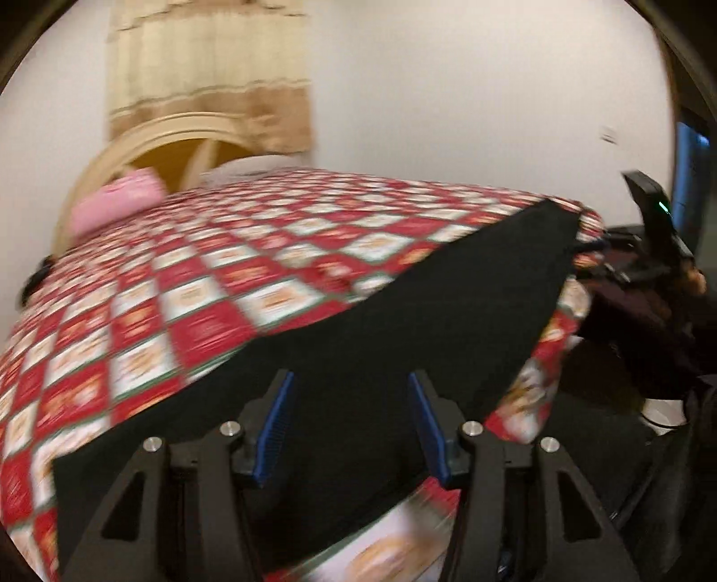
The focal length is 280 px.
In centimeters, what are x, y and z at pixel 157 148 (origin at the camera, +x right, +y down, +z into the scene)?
(-119.0, -97.4, 117.3)

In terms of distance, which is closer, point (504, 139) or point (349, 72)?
point (504, 139)

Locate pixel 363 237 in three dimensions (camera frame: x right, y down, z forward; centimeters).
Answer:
(2.2, -11.3, 44.6)

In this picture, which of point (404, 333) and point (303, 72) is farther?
point (303, 72)

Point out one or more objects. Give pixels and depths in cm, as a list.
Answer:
- bed (188,305): 32.1 cm

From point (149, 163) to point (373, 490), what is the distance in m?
1.91

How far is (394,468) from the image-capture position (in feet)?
0.47

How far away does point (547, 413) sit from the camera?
0.681 feet

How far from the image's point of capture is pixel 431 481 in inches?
5.66

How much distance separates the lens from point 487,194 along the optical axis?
656 mm

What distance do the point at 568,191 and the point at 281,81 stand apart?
2.03m

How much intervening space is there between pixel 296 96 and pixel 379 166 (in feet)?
3.02

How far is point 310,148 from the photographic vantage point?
73.30 inches

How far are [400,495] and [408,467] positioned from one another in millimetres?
19

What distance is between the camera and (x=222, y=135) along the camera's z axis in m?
1.41

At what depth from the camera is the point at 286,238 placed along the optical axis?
495 millimetres

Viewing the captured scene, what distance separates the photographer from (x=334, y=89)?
1.75 meters

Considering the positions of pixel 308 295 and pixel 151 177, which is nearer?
pixel 308 295
